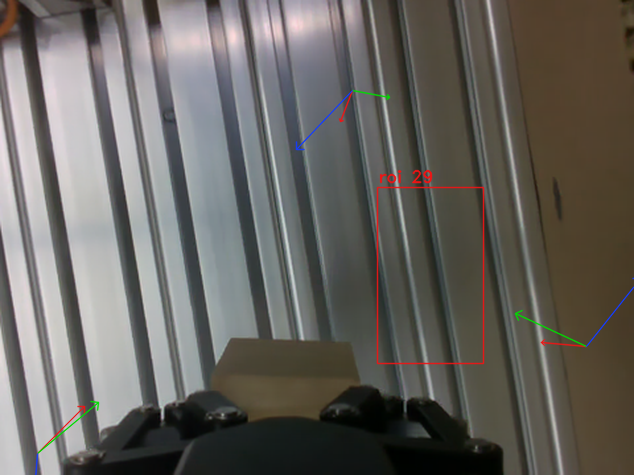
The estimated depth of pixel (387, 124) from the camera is 39.8 centimetres.
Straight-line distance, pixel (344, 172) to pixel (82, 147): 17.0 centimetres.
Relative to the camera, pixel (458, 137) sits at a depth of 40.2 centimetres.
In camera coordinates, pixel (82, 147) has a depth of 37.8 centimetres.
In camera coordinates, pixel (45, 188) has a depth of 37.6 centimetres.
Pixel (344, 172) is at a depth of 39.5 centimetres.
